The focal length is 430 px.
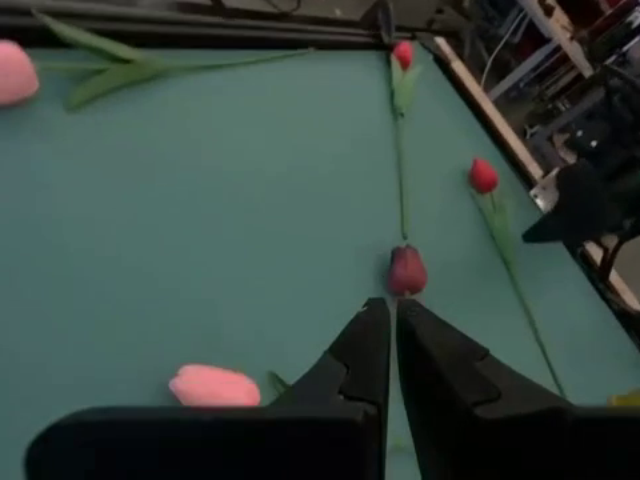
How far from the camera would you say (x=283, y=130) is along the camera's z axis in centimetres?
39.6

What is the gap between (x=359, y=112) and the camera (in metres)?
0.480

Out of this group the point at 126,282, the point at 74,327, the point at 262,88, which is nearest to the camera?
the point at 74,327

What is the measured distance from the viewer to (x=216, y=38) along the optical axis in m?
0.395

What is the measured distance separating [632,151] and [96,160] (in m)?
0.439

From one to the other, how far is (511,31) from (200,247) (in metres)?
3.456

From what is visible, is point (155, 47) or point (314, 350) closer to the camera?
point (314, 350)

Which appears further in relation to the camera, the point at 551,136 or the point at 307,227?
the point at 551,136

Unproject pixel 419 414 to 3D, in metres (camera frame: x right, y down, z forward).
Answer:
(0.018, 0.032, 0.077)

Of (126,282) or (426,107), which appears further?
(426,107)

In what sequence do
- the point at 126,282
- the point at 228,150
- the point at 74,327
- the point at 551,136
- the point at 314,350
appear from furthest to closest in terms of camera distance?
the point at 551,136 → the point at 228,150 → the point at 314,350 → the point at 126,282 → the point at 74,327

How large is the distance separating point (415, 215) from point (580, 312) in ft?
0.939

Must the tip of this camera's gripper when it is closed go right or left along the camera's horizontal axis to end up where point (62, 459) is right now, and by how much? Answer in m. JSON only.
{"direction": "left", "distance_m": 0.040}

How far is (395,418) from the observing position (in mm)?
307

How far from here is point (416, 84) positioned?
588 millimetres

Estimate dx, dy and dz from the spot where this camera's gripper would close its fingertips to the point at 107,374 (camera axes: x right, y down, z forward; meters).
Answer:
(-0.127, 0.049, 0.120)

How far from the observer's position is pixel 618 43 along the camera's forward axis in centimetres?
214.1

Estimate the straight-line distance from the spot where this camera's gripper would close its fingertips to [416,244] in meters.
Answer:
0.320

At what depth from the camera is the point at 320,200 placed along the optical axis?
37.6 cm

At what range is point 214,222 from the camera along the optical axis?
12.12 inches

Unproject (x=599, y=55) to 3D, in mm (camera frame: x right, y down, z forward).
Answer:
(1538, -1019, 2254)

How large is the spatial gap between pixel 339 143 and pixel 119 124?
0.661 feet

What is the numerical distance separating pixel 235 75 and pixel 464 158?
319 millimetres

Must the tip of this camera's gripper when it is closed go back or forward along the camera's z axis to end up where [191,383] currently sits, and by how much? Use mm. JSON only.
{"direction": "forward", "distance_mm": 116}

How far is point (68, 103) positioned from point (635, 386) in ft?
2.231

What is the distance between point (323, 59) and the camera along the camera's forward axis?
495 mm

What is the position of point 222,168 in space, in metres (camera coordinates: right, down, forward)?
(-0.074, -0.054, 0.335)
